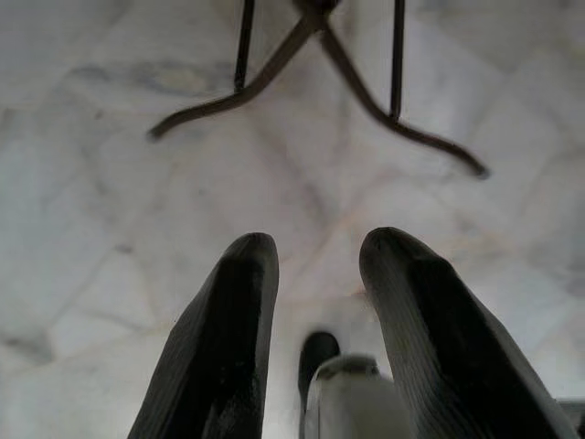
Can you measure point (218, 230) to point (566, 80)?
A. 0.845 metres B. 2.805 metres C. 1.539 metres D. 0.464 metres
A.
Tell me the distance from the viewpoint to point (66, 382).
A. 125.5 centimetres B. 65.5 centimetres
B.
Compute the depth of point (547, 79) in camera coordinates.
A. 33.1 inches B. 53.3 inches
A.
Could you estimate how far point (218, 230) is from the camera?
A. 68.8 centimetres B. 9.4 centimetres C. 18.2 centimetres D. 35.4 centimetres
A.
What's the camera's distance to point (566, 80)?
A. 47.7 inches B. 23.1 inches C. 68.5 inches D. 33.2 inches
D.
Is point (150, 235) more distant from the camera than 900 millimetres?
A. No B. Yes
A.
